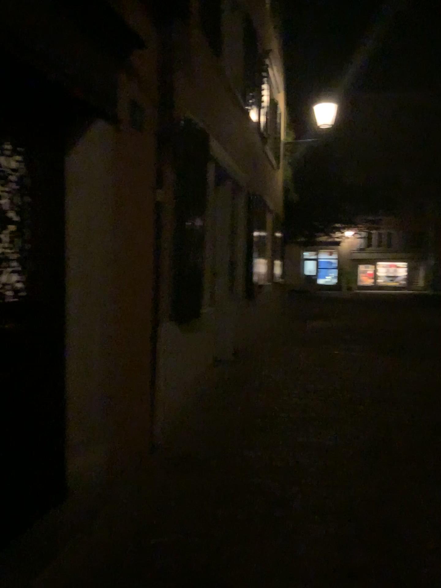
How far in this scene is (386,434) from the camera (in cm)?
376

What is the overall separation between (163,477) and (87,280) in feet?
4.22

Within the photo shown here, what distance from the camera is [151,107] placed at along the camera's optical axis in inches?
120

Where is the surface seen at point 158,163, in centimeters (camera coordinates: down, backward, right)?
(-81, -318, -40)

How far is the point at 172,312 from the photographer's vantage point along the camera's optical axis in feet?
11.5

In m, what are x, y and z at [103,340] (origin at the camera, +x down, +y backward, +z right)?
(0.28, -2.63, -0.62)

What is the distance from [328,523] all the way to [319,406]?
1908 millimetres

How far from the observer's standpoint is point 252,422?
395cm

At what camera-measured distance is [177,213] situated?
3.47 metres

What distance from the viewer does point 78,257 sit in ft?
8.43

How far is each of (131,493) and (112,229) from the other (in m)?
1.46

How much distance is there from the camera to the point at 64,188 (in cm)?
249

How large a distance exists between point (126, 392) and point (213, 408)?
5.27 feet

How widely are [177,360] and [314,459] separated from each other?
3.98 ft

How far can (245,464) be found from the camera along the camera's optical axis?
10.4 ft

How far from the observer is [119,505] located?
8.47ft

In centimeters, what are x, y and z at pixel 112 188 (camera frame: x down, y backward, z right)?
(-53, -262, -57)
